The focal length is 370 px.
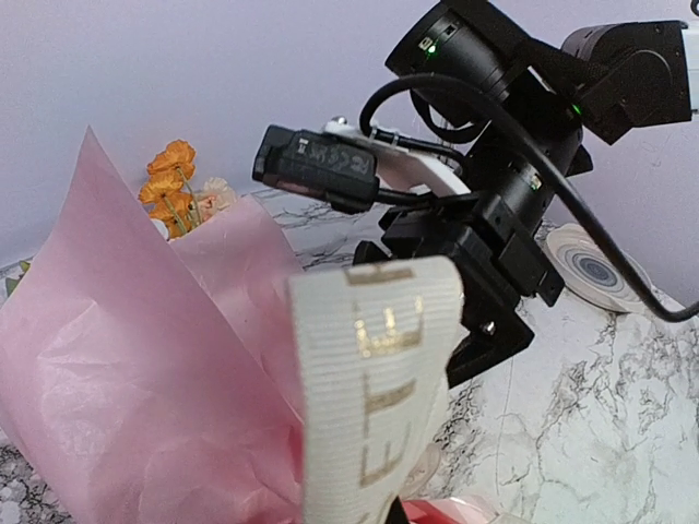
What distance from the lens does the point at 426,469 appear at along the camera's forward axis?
23.4 centimetres

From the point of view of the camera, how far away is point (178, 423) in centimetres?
16.9

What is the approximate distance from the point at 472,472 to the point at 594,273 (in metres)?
0.38

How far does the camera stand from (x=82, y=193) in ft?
0.38

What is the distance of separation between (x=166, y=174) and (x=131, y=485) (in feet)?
1.17

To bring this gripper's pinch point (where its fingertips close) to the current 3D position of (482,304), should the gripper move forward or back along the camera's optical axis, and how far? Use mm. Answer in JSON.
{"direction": "forward", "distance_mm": 47}

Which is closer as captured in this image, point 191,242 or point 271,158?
point 271,158

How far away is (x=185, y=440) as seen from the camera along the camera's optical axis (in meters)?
0.17

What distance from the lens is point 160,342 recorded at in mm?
160

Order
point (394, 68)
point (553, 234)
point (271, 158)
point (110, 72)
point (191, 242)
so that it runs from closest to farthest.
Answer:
point (271, 158) < point (394, 68) < point (191, 242) < point (110, 72) < point (553, 234)

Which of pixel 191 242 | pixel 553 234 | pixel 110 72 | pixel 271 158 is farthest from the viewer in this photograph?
pixel 553 234

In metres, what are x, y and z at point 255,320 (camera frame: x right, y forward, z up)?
(-0.075, 0.267, -0.038)

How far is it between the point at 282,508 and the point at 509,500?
0.533 feet

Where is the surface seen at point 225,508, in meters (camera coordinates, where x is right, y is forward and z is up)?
(-0.069, 0.159, -0.126)

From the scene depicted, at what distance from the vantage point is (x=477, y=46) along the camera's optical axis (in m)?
0.16

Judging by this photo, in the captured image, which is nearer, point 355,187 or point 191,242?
point 355,187

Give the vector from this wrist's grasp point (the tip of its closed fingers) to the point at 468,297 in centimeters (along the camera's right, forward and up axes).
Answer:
(4.3, 4.6, 4.2)

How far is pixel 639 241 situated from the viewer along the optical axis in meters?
0.54

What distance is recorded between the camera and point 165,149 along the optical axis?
17.63 inches

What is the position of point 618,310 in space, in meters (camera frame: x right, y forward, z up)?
(0.345, 0.399, -0.054)

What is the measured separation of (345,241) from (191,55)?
33.0cm

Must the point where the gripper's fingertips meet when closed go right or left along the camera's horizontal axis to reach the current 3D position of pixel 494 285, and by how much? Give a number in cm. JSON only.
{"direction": "right", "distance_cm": 5.3}

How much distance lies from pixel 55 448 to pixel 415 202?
0.22 m

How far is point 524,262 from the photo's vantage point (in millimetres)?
141

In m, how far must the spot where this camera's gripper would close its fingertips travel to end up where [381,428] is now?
0.06

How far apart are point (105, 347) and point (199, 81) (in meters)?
0.41
